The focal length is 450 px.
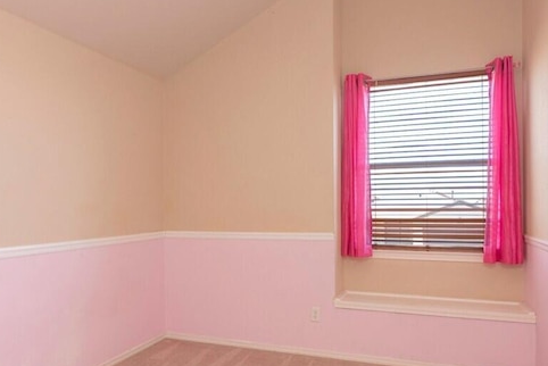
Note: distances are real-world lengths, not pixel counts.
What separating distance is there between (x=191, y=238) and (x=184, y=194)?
1.28ft

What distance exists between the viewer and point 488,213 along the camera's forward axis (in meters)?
3.51

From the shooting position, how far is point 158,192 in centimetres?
394

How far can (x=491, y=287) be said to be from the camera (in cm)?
358

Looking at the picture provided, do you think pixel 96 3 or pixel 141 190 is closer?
pixel 96 3

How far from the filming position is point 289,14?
3725 mm

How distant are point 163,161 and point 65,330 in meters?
1.71

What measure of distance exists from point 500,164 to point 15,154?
10.8ft

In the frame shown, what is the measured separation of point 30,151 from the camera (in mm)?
2618

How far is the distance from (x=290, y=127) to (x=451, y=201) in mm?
1413

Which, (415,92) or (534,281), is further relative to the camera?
(415,92)

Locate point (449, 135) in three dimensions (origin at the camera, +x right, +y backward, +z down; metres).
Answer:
(1.39, -3.71, -0.37)

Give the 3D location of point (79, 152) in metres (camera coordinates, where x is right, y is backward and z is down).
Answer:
(-1.34, -3.01, -0.21)

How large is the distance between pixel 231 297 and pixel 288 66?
1.98 metres

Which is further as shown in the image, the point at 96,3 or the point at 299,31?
the point at 299,31

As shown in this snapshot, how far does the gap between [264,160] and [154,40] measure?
1.27 metres

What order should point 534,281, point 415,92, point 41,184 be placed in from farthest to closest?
point 415,92 > point 534,281 > point 41,184

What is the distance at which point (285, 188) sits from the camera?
367 centimetres

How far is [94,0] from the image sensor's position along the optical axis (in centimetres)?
274

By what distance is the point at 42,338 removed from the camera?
2633 millimetres

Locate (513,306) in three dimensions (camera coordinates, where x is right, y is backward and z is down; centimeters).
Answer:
(177, -343, 92)

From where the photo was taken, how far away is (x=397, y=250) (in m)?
3.81

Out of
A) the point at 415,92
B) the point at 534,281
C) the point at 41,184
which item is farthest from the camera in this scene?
the point at 415,92
